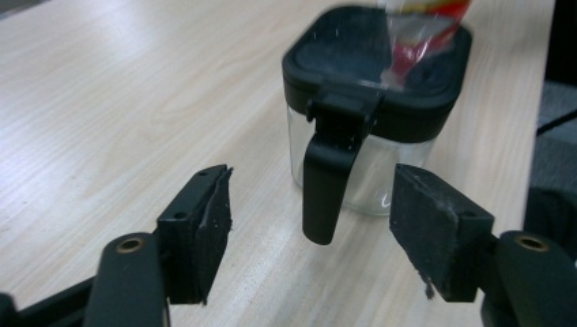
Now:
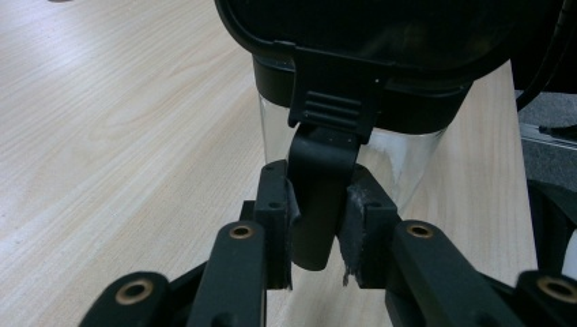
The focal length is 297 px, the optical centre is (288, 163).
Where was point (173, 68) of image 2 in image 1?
[220, 63]
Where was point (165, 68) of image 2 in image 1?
[213, 62]
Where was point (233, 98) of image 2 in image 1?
[269, 94]
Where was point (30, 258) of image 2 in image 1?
[109, 212]
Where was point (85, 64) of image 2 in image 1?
[147, 55]
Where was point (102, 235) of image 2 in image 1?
[160, 201]
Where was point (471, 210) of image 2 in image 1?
hidden
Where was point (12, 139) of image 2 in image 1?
[94, 119]
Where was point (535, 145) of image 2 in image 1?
out of view
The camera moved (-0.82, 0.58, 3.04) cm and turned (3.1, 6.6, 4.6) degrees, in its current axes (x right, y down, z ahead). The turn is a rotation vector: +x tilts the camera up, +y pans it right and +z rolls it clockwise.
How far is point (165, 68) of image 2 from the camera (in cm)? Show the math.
In image 1: (213, 62)
Lens distortion: small
Corrected for the turn = (213, 62) rotated by (-3.1, -6.6, -4.6) degrees = (169, 84)
Shift in y = 84 - 68 = 16 px
Pixels from centre = 84 - 163 = -79 px
Depth = (focal length · move down - pixels from centre · move ahead) / shift = (297 · 0.58 - (-79) · 3.04) / 16 = (172.26 - (-240.16)) / 16 = 412.42 / 16 = 25.8 cm
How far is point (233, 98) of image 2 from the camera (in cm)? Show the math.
In image 1: (269, 94)
Lens distortion: small
Corrected for the turn = (269, 94) rotated by (-3.1, -6.6, -4.6) degrees = (230, 113)
Shift in y = 113 - 98 = 15 px
Pixels from centre = 113 - 163 = -50 px
Depth = (focal length · move down - pixels from centre · move ahead) / shift = (297 · 0.58 - (-50) · 3.04) / 15 = (172.26 - (-152)) / 15 = 324.26 / 15 = 21.6 cm
